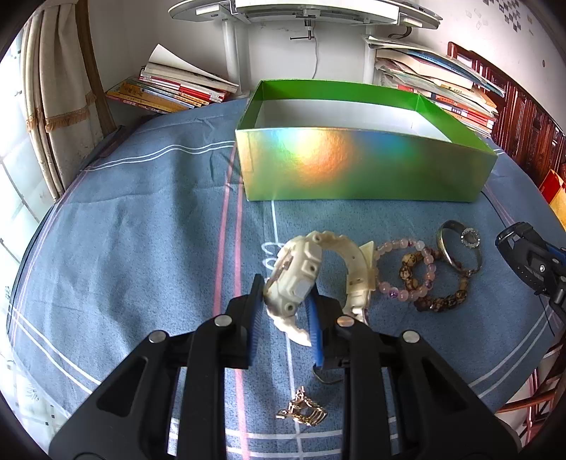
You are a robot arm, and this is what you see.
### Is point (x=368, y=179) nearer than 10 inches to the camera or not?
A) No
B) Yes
B)

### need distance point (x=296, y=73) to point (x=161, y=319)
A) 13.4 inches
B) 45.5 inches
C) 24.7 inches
C)

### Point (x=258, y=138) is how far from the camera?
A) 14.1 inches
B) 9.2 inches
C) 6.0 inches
C)

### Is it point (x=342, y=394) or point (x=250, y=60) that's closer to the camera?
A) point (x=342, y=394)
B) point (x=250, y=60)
A)

